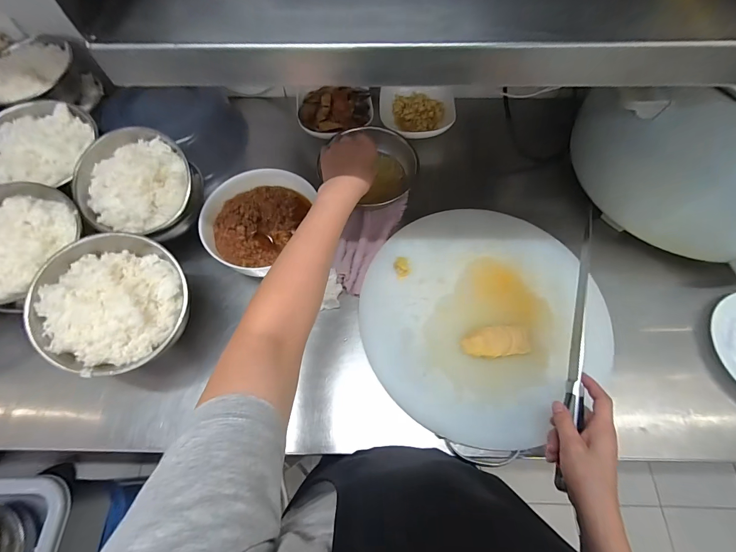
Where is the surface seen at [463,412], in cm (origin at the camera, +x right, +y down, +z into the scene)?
(12.9, 18.5, 44.2)

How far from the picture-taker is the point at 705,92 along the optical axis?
1.234ft

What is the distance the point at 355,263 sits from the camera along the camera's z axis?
54.0 cm

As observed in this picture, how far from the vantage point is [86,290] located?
15.21 inches

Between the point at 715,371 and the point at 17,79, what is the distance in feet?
3.921

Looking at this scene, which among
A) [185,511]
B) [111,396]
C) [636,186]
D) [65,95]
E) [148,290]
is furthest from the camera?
[65,95]

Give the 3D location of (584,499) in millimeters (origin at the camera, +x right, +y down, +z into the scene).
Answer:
(220, 226, 332)

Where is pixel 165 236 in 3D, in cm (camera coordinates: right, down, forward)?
(-32.5, -6.3, 52.5)

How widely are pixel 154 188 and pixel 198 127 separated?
20.0 centimetres

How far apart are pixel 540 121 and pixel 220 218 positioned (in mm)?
653

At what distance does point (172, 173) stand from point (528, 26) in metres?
0.480

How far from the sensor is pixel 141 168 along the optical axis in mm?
466

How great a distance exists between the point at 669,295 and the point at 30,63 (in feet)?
3.809

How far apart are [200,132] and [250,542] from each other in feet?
2.152

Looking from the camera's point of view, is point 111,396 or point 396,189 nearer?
point 111,396

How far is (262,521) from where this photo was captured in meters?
0.173

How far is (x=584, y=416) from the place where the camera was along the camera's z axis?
383 millimetres

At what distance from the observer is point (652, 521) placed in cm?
109.0

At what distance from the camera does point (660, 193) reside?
485mm

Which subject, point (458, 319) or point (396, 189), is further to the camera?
point (396, 189)

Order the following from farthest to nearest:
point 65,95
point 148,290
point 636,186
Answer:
point 65,95 → point 636,186 → point 148,290

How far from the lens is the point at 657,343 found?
0.514m

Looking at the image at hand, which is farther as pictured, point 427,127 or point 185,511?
point 427,127
